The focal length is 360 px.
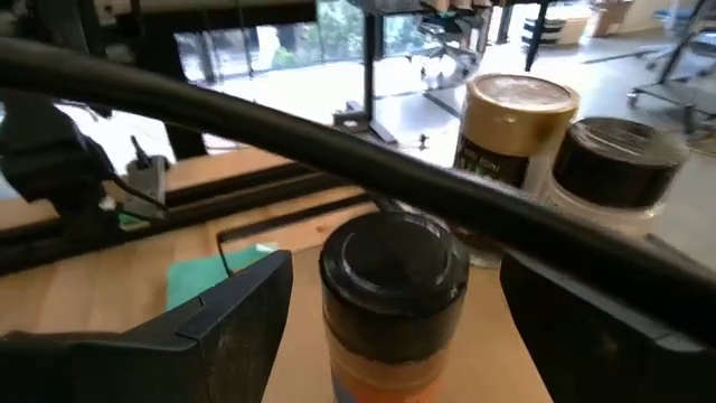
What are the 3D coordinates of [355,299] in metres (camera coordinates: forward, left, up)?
(0.090, 0.002, -0.024)

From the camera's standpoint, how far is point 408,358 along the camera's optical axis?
0.10 metres

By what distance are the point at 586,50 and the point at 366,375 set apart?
448.4 centimetres

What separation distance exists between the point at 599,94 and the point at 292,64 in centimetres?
257.4

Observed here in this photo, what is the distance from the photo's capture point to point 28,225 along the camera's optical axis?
46.9cm

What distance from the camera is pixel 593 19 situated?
3.68m

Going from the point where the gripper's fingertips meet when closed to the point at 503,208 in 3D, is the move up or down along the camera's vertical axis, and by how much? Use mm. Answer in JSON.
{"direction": "up", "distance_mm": 18}

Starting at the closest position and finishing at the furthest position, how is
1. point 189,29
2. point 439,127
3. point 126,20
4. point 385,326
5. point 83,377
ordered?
point 83,377 → point 385,326 → point 126,20 → point 189,29 → point 439,127

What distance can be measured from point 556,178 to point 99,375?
0.17 meters

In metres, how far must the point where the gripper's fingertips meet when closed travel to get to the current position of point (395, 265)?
0.01

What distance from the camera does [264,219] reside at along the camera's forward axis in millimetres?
506

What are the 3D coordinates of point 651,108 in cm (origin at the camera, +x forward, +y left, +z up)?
(259.1, -207.8, 69.1)

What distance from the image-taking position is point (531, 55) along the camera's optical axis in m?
2.80

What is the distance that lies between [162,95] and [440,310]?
7.5cm

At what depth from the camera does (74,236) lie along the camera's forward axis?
0.44 meters

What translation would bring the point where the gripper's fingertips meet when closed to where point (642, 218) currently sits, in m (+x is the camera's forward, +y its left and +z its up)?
(0.041, -0.106, 0.012)

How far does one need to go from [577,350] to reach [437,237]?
0.145ft

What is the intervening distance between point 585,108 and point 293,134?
3.12 metres

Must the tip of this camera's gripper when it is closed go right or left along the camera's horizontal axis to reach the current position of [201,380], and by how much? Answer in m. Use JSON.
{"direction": "left", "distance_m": 0.037}

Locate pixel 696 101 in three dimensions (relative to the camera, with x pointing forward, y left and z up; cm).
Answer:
(245.1, -226.8, 69.9)

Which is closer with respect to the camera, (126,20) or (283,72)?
(126,20)

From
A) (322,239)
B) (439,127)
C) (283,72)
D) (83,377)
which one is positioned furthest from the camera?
(283,72)

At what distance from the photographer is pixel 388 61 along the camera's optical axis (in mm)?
3585

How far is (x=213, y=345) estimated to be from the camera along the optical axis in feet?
0.20

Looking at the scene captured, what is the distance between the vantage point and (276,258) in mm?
99

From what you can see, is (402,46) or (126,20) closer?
(126,20)
